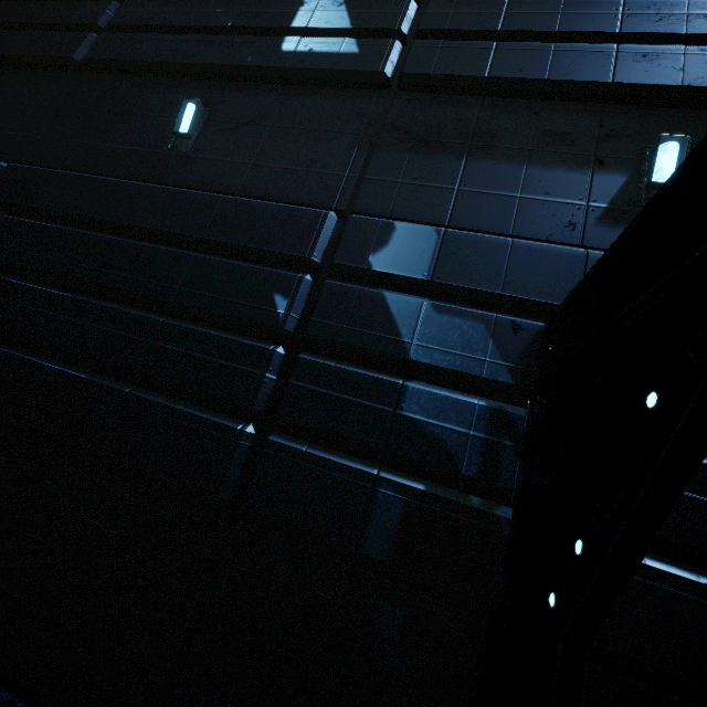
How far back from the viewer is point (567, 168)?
4355 mm

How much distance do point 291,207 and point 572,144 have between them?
3649 millimetres

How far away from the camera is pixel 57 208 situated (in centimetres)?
529

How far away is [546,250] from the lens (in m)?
3.82

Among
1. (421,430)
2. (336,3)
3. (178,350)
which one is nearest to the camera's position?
(421,430)

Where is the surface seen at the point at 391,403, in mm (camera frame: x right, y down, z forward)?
(383, 506, 3557)

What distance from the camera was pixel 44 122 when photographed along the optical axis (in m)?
6.40

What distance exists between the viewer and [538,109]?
4.71m

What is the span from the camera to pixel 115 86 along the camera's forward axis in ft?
21.0

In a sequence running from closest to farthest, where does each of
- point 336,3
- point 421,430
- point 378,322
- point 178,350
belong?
point 421,430
point 378,322
point 178,350
point 336,3

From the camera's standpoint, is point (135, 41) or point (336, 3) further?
point (135, 41)

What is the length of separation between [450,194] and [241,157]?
10.4 ft

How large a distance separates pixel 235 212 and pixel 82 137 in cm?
386

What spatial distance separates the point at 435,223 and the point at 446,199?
1.27 ft

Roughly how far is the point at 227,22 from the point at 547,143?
5800 millimetres

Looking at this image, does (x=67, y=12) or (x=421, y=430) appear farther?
(x=67, y=12)

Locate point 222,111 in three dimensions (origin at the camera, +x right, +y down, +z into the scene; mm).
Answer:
(-2119, -3925, 5723)

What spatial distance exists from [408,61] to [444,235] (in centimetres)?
305

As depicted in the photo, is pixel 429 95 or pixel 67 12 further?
pixel 67 12

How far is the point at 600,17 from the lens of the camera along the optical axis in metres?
4.78

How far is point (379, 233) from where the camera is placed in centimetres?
423

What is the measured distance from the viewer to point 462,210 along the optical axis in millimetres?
4398

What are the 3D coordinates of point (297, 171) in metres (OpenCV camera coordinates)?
(-0.80, -2.59, 5.04)
